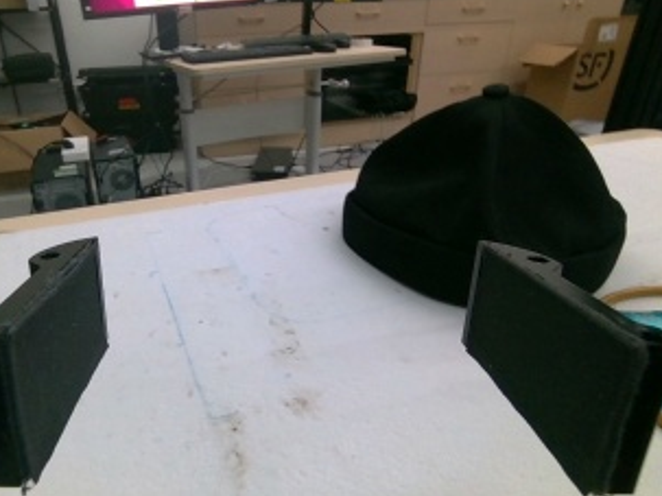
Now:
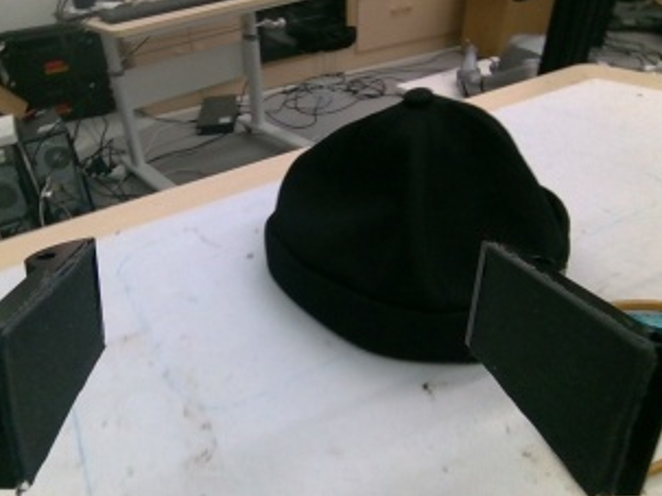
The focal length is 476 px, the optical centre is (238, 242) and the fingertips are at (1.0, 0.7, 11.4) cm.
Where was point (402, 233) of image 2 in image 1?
[474, 194]
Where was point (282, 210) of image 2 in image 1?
[362, 185]
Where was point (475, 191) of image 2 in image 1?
[542, 169]
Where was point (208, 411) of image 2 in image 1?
[291, 323]
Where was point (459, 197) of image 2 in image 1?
[528, 172]
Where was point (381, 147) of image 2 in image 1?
[459, 127]
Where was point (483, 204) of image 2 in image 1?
[549, 181]
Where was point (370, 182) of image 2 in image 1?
[447, 157]
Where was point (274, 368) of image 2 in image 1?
[349, 301]
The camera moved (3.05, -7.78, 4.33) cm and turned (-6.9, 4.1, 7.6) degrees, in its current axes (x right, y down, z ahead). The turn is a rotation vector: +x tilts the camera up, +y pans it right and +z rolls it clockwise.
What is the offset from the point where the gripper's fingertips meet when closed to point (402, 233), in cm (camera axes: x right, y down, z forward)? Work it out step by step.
In image 1: (474, 194)
Lens distortion: small
Corrected for the turn = (474, 194) rotated by (6.9, -4.1, -7.6) degrees = (426, 109)
Parallax in y = 109 - 233 = -124 px
Pixels from centre = 109 - 242 = -133 px
Depth = (focal length · move down - pixels from centre · move ahead) / parallax = (476 · (-7.78) - (-133) · 4.33) / (-124) = (-3703.28 - (-575.89)) / (-124) = -3127.39 / (-124) = 25.2 cm
Right of the camera = (x - centre x) · depth / focal length = (402 - 238) · 25.2 / 476 = 8.7 cm
Down from the camera = (y - centre y) · depth / focal length = (233 - 242) · 25.2 / 476 = -0.5 cm
From the fingertips = (right, down, depth) - fingertips = (8.7, -0.5, 25.2) - (1.0, 0.7, 11.4) = (7.7, -1.2, 13.8) cm
Between the fingers? no
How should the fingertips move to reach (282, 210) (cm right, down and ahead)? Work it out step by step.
In image 1: (362, 185)
Lens distortion: small
Corrected for the turn = (362, 185) rotated by (6.9, -4.1, -7.6) degrees = (316, 113)
Parallax in y = 113 - 210 = -97 px
Pixels from centre = 113 - 242 = -129 px
Depth = (focal length · move down - pixels from centre · move ahead) / parallax = (476 · (-7.78) - (-129) · 4.33) / (-97) = (-3703.28 - (-558.57)) / (-97) = -3144.71 / (-97) = 32.4 cm
Right of the camera = (x - centre x) · depth / focal length = (282 - 238) · 32.4 / 476 = 3.0 cm
Down from the camera = (y - centre y) · depth / focal length = (210 - 242) · 32.4 / 476 = -2.2 cm
From the fingertips = (right, down, depth) - fingertips = (3.0, -2.2, 32.4) - (1.0, 0.7, 11.4) = (2.0, -2.9, 21.0) cm
Between the fingers? no
